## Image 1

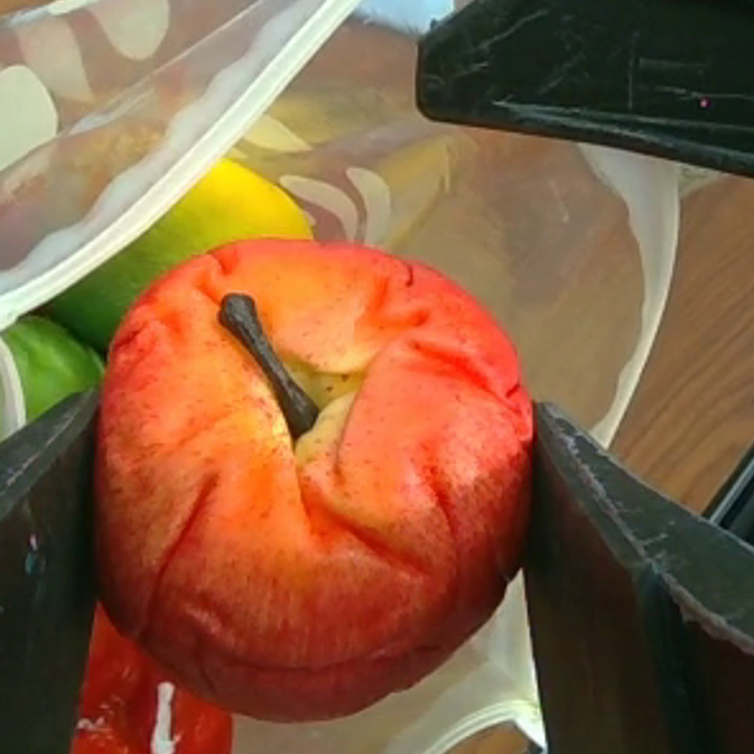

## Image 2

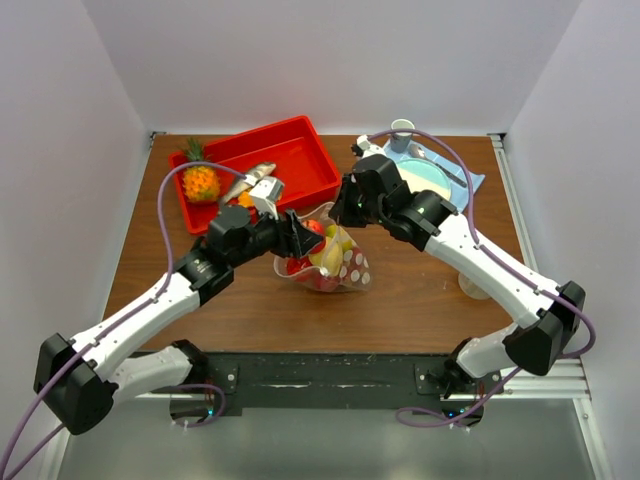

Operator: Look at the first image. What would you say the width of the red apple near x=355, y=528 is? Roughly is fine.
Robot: 5 cm
